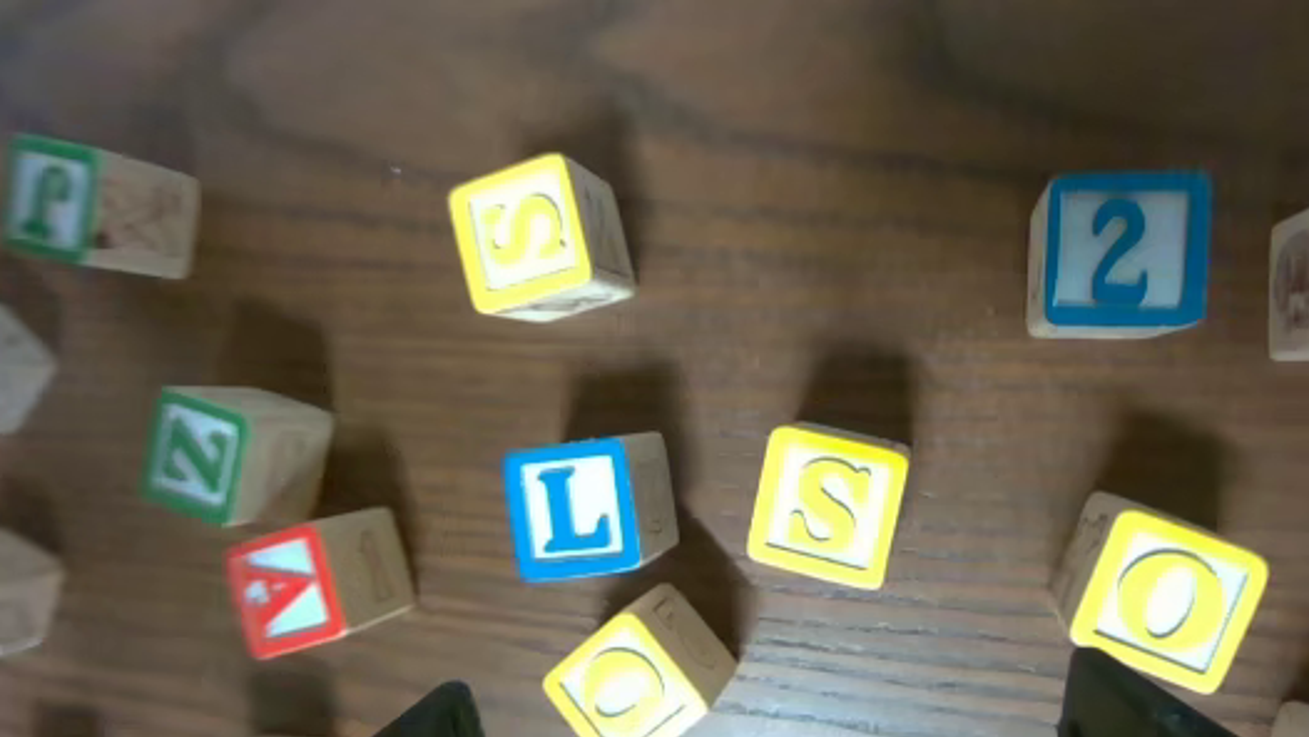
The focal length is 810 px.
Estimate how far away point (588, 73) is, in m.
0.208
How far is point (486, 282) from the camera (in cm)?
18.4
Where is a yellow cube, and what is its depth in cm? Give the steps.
Location: (536, 215)
Edges: (461, 259), (618, 220)
Size in the image = √((618 − 461)² + (259 − 220)²) = 162 px
Real size ≈ 3.8 cm
Depth = focal length × real size ÷ size in the image = 810 × 3.8 ÷ 162 = 19.0 cm
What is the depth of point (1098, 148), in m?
0.184
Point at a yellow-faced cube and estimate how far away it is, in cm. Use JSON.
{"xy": [1153, 583], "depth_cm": 15.8}
